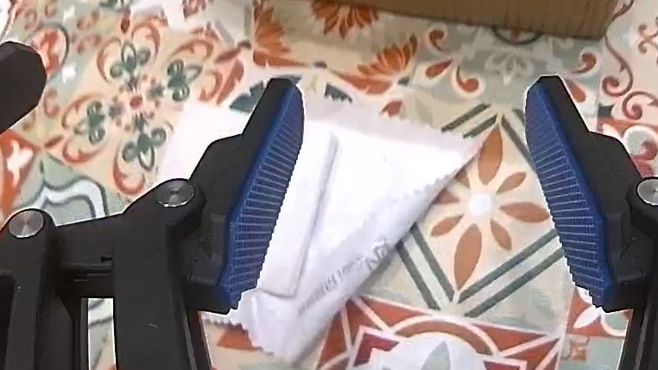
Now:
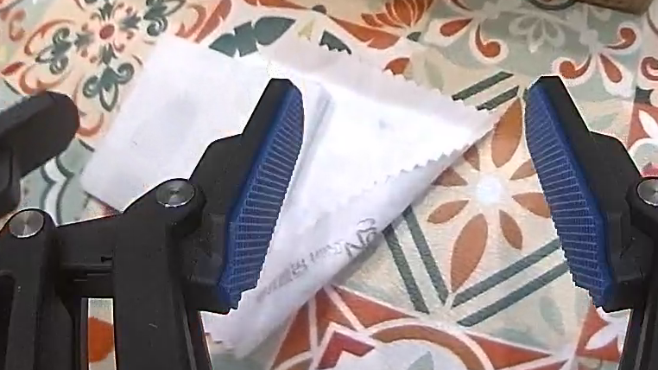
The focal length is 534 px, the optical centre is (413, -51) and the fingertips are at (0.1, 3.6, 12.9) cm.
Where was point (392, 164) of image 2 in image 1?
[396, 191]
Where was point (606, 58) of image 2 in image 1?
[571, 82]
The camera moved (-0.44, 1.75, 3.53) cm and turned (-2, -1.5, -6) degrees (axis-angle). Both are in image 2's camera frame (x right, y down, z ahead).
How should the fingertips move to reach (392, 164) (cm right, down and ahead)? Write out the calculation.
Same point in image 1: (396, 191)
Lens distortion: too large to triangulate
Depth by eye ≈ 17.5 cm
Right of the camera ≈ -0.7 cm
Down from the camera ≈ 7.5 cm
Offset = (right, down, depth) - fingertips = (-0.7, 7.5, 17.5) - (0.1, 3.6, 12.9) = (-0.8, 3.9, 4.6) cm
Would the fingertips close on that exact spot? no
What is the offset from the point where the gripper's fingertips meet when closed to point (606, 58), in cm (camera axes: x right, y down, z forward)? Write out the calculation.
Same point in image 1: (571, 82)
Lens distortion: too large to triangulate
Depth by eye ≈ 20.3 cm
Right of the camera ≈ 7.8 cm
Down from the camera ≈ 4.4 cm
Offset = (right, down, depth) - fingertips = (7.8, 4.4, 20.3) - (0.1, 3.6, 12.9) = (7.7, 0.8, 7.4) cm
Would the fingertips close on that exact spot? no
